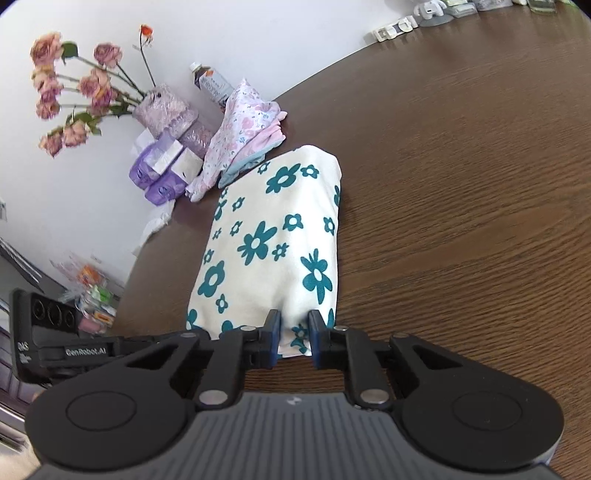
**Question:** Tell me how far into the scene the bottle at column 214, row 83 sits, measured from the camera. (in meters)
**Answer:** About 0.554 m from the camera.

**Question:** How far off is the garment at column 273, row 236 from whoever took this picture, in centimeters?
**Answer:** Approximately 18.5 cm.

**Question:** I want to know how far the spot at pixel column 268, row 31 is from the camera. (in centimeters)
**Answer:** Around 49.0 cm.

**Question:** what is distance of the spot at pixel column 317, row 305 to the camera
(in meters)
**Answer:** That's 0.155 m.

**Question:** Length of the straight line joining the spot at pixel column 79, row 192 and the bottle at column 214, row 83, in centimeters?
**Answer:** About 91.2 cm apart.

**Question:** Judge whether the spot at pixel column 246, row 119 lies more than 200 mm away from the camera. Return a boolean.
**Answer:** True

